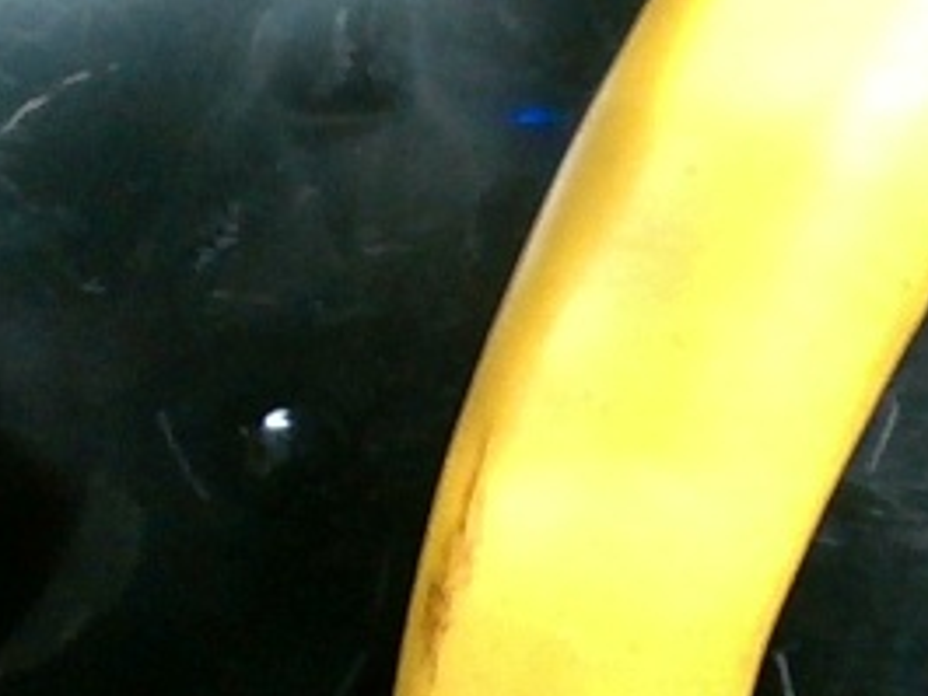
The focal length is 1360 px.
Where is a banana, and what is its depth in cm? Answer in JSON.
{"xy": [845, 47], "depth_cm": 10.2}
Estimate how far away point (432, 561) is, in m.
0.11
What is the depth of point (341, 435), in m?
0.15
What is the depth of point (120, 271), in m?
0.15
